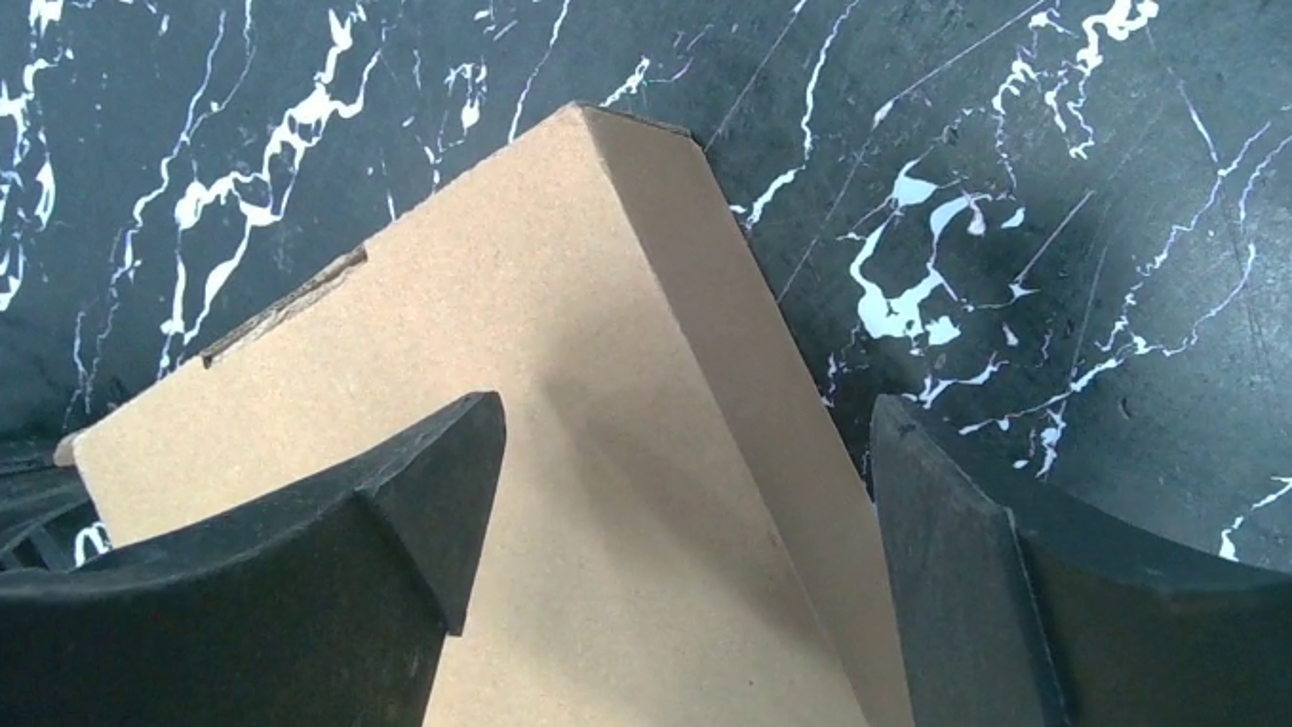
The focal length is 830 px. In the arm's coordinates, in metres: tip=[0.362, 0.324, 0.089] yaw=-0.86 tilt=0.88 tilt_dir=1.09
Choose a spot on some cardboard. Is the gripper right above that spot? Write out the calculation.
Cardboard: at (564, 288)
Spot straight below the gripper: (697, 406)
Gap right in the image ≈ -0.026 m
Gap up in the image ≈ 0.021 m
Image right, in the arm's axes = (cos(yaw), sin(yaw)) = (cos(-0.86), sin(-0.86)) = (0.652, -0.758)
Image up, in the arm's axes = (-sin(yaw), cos(yaw)) = (0.758, 0.652)
Move = gap right × image right + gap up × image up = -0.026 × (0.652, -0.758) + 0.021 × (0.758, 0.652) = (-0.001, 0.033) m
New position = tip + move = (0.362, 0.324) + (-0.001, 0.033) = (0.361, 0.357) m
Distance to move = √((-0.001)² + 0.033²) = 0.033 m
Lined up (within 0.02 m)? 0.033 ≥ 0.02, so no
